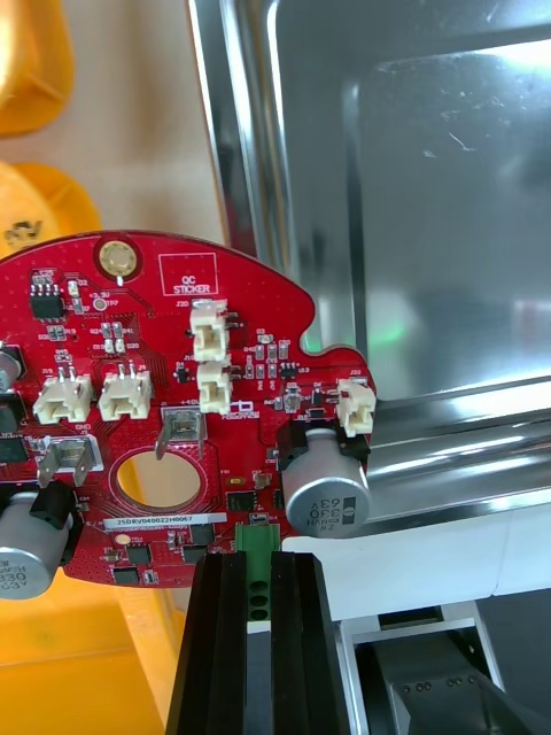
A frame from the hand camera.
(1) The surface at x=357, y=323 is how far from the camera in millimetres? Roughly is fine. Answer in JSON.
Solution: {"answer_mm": 206}
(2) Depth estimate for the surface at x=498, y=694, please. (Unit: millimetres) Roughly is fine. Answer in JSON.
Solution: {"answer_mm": 470}
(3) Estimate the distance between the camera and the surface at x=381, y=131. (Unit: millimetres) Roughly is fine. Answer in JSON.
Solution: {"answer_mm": 174}
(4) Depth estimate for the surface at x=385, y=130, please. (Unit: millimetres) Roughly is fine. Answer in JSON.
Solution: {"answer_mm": 174}
